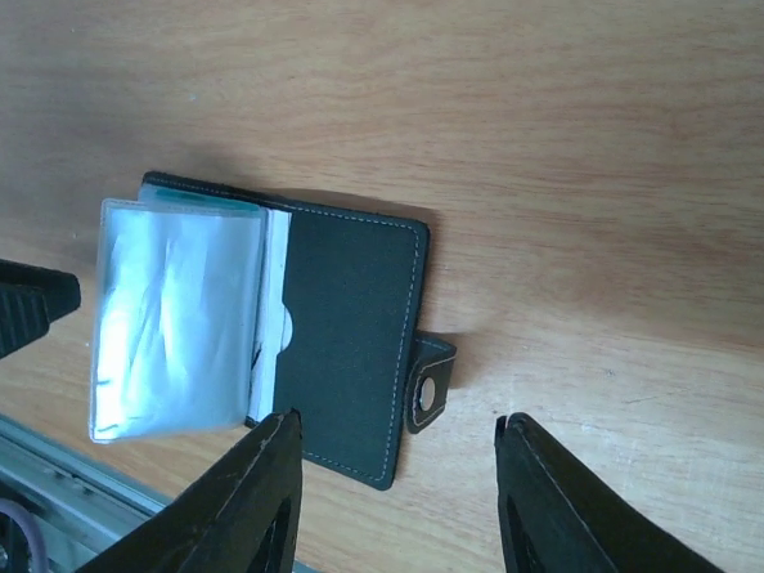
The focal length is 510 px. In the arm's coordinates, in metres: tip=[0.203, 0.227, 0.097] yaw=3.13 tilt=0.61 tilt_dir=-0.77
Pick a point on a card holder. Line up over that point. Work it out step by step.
Card holder: at (356, 370)
Spot straight below the gripper: (515, 349)
Offset right in the image ~ -0.058 m
Offset up in the image ~ -0.013 m
Image right, in the arm's axes = (cos(yaw), sin(yaw)) = (cos(3.13), sin(3.13)) = (-1.000, 0.012)
Image up, in the arm's axes = (-sin(yaw), cos(yaw)) = (-0.012, -1.000)
Move = offset right * image right + offset up * image up = -0.058 * (-1.000, 0.012) + (-0.013) * (-0.012, -1.000) = (0.058, 0.012) m
Target = tip + move = (0.203, 0.227) + (0.058, 0.012) = (0.261, 0.239) m
Distance to move = sqrt(0.058**2 + 0.012**2) = 0.059 m
Lined up already (within 0.02 m)? 0.059 >= 0.02, so no
